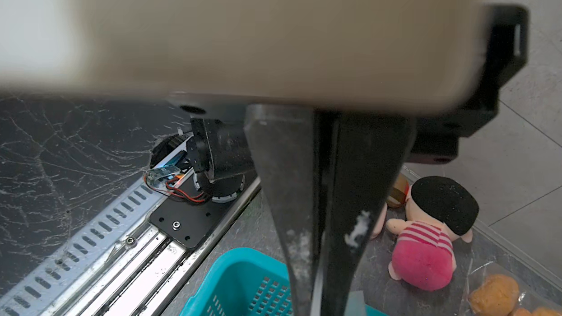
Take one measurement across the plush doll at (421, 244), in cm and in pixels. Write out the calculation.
Actual size ≈ 17.3 cm
Edges: (403, 279), (455, 181)
Apparent size = √((455 - 403)² + (279 - 181)²) = 111 px
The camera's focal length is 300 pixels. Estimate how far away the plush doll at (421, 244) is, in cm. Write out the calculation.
Distance = focal length · actual size / apparent size = 300 · 17.3 / 111 = 46.8 cm
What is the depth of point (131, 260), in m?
0.364
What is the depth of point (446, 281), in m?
0.451
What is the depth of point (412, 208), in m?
0.506
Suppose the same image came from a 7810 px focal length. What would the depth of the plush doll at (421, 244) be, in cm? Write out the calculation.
Distance = focal length · actual size / apparent size = 7810 · 17.3 / 111 = 1217.2 cm
